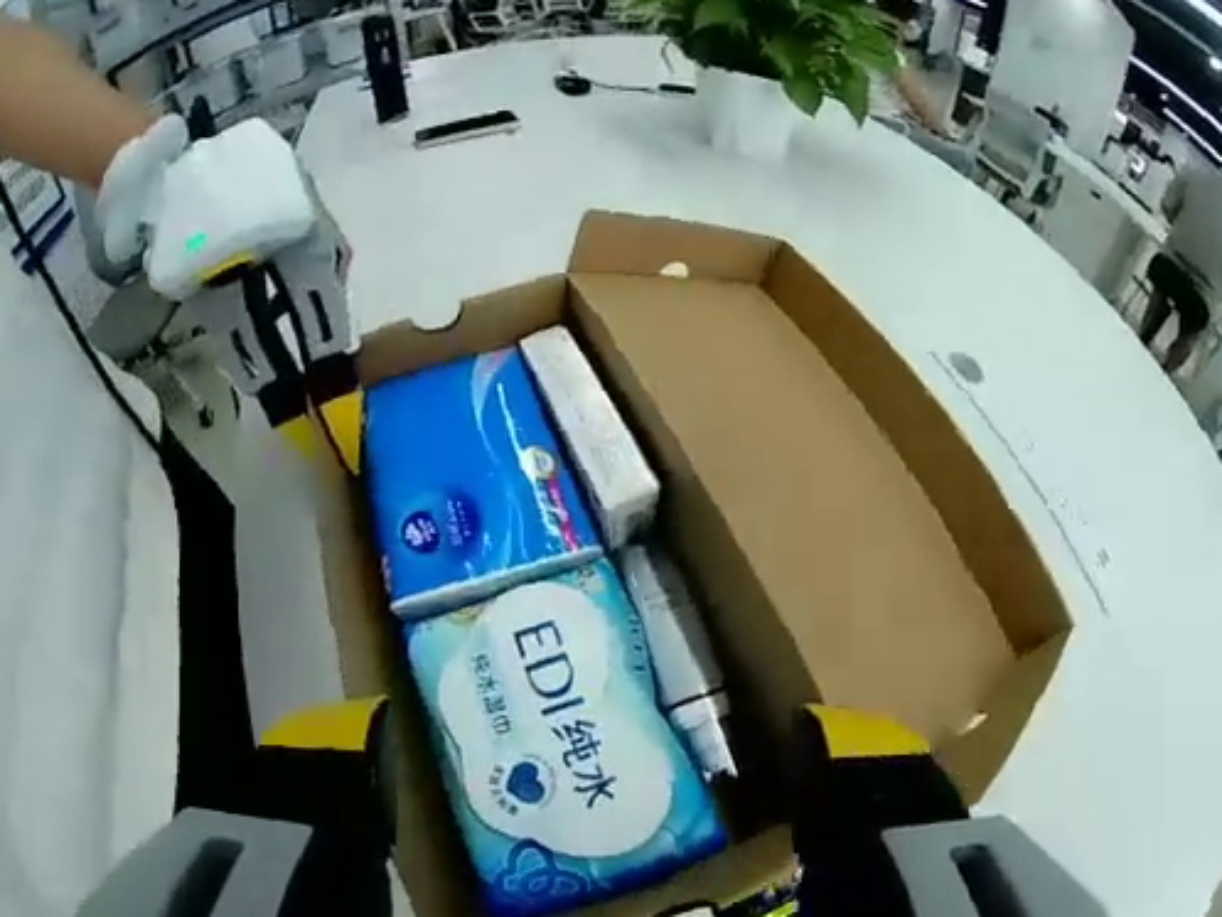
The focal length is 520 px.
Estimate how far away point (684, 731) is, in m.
0.200
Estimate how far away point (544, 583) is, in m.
0.202
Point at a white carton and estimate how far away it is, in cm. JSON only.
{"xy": [620, 483], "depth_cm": 22.2}
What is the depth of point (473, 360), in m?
0.276
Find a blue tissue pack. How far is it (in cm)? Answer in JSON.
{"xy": [576, 795], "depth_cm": 15.7}
